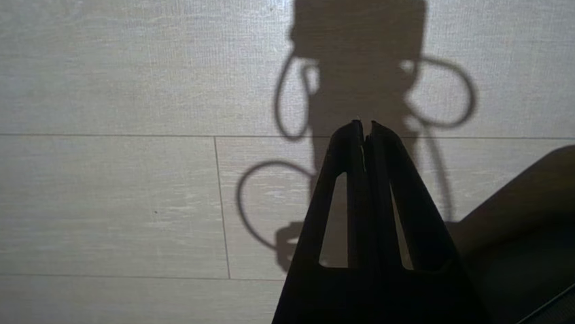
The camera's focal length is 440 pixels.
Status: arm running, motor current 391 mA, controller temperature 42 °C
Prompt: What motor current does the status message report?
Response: The motor current is reported as 391 mA.

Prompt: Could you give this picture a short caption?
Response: Black gripper above a floor with a looping shadow

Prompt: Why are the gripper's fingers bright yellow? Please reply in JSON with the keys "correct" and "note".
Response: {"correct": false, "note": "The gripper's fingers are black, not yellow."}

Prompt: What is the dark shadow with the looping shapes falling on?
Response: The pale plank floor

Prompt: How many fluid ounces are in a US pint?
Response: 16 fluid ounces

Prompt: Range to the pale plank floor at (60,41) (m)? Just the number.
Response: 0.472

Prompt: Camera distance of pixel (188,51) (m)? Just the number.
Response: 0.460

